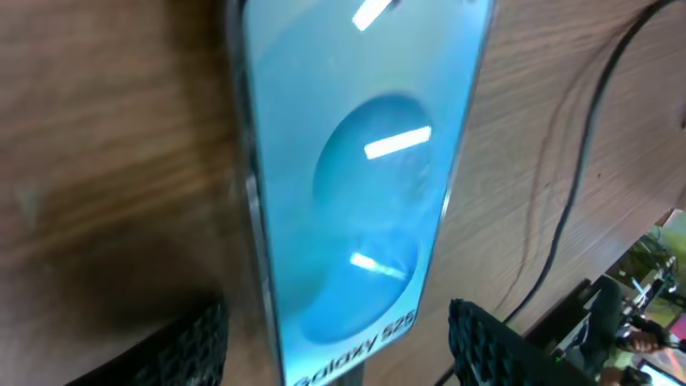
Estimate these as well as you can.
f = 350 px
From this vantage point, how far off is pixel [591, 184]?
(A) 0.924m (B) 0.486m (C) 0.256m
(C)
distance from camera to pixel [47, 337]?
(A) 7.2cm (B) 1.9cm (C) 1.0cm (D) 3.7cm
(A)
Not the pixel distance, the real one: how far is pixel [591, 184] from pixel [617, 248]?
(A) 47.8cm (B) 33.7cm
(B)
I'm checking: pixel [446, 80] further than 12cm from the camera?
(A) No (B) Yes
(A)
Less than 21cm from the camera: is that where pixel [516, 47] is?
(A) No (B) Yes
(B)
